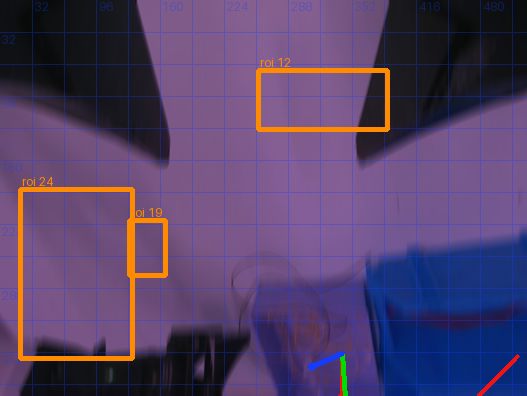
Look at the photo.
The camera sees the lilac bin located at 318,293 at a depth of 47 cm.
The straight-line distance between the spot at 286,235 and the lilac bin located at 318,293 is 10 cm.
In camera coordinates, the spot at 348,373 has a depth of 57 cm.
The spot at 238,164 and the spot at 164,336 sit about 41 cm from each other.
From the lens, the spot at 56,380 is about 33 cm away.
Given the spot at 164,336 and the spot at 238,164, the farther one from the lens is the spot at 164,336.
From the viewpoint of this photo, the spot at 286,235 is 48 cm away.
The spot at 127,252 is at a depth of 56 cm.
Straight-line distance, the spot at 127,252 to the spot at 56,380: 25 cm.
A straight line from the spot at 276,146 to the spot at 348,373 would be 43 cm long.
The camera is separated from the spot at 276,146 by 42 cm.
